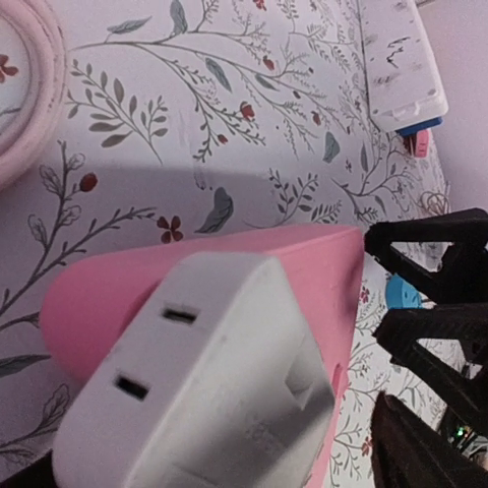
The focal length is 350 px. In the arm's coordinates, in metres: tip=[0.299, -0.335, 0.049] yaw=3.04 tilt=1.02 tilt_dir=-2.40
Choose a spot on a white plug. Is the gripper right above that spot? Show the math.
White plug: pixel (209, 395)
Spot straight below the gripper: (254, 415)
Offset right in the image ≈ -0.041 m
Offset up in the image ≈ 0.016 m
Image right, in the arm's axes = (cos(yaw), sin(yaw)) = (cos(3.04), sin(3.04)) = (-0.995, 0.101)
Image up, in the arm's axes = (-sin(yaw), cos(yaw)) = (-0.101, -0.995)
Move = offset right × image right + offset up × image up = -0.041 × (-0.995, 0.101) + 0.016 × (-0.101, -0.995) = (0.039, -0.020) m
Goal = tip + move = (0.299, -0.335) + (0.039, -0.020) = (0.338, -0.355) m
Length of the move = √(0.039² + (-0.020)²) = 0.044 m
Lined up (within 0.02 m)? 0.044 ≥ 0.02, so no
